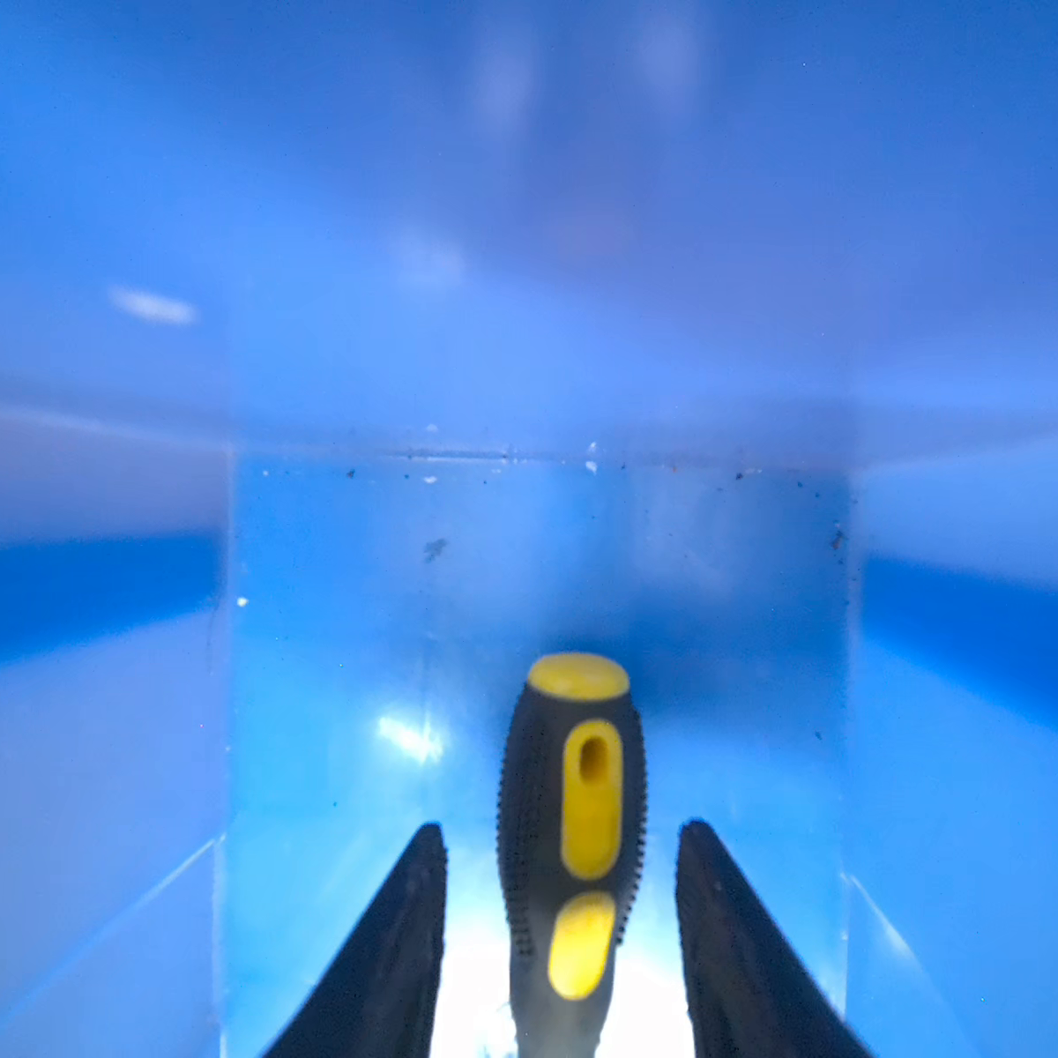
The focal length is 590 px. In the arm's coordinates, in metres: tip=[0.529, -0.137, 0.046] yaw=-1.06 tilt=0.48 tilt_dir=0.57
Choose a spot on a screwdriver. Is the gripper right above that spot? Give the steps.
Screwdriver: at (569, 805)
Where the gripper would land: (567, 862)
Offset right in the picture ≈ 0.000 m
Offset up in the picture ≈ 0.009 m
Picture right, in the arm's axes = (cos(yaw), sin(yaw)) = (cos(-1.06), sin(-1.06)) = (0.489, -0.872)
Picture up, in the arm's axes = (-sin(yaw), cos(yaw)) = (0.872, 0.489)
Move = offset right × picture right + offset up × picture up = 0.000 × (0.489, -0.872) + 0.009 × (0.872, 0.489) = (0.008, 0.004) m
Goal = tip + move = (0.529, -0.137) + (0.008, 0.004) = (0.537, -0.133) m
Distance to move = √(0.008² + 0.004²) = 0.009 m
Lined up (within 0.02 m)? 0.009 < 0.02, so yes
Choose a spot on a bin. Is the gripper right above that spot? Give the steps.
Bin: at (336, 567)
Where the gripper would land: (567, 862)
Offset right in the picture ≈ -0.048 m
Offset up in the picture ≈ 0.043 m
Picture right, in the arm's axes = (cos(yaw), sin(yaw)) = (cos(-1.06), sin(-1.06)) = (0.489, -0.872)
Picture up, in the arm's axes = (-sin(yaw), cos(yaw)) = (0.872, 0.489)
Move = offset right × picture right + offset up × picture up = -0.048 × (0.489, -0.872) + 0.043 × (0.872, 0.489) = (0.014, 0.063) m
Goal = tip + move = (0.529, -0.137) + (0.014, 0.063) = (0.543, -0.074) m
Distance to move = √(0.014² + 0.063²) = 0.065 m
Lined up (within 0.02 m)? 0.065 ≥ 0.02, so no
